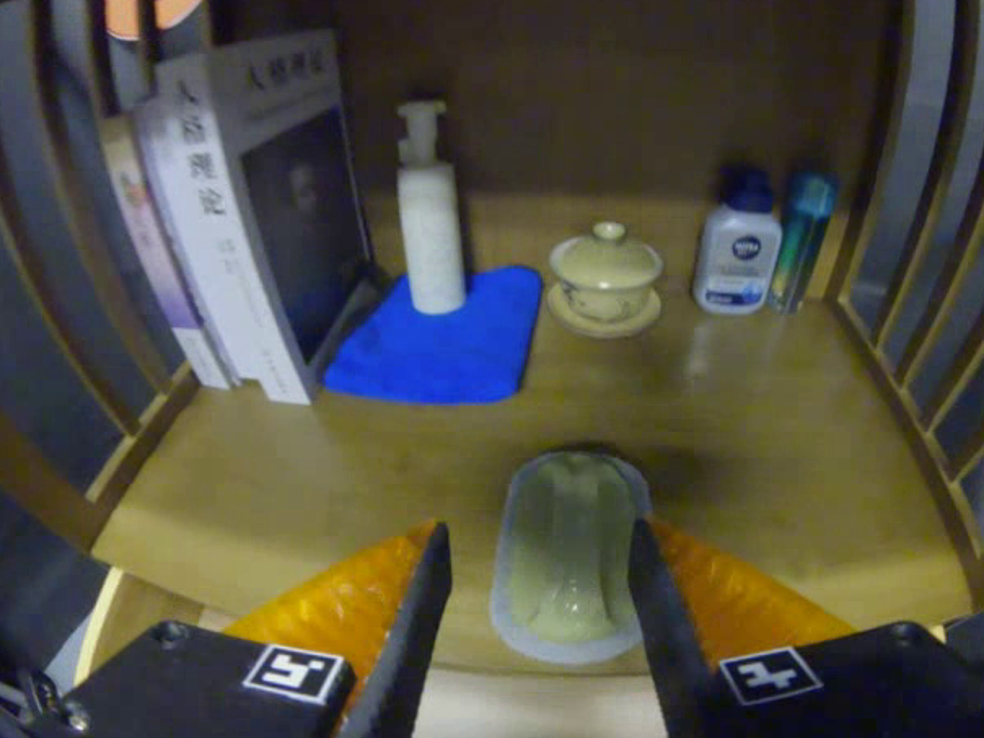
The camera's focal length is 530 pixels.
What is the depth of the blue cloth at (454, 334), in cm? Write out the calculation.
Real size ≈ 13.3 cm
Edges: (351, 334), (531, 334)
Apparent size = 531 - 351 = 180 px
Distance = focal length × real size / apparent size = 530 × 13.3 / 180 = 39.2 cm
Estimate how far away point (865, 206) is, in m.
0.37
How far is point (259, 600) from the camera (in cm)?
20.7
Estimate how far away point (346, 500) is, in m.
0.27
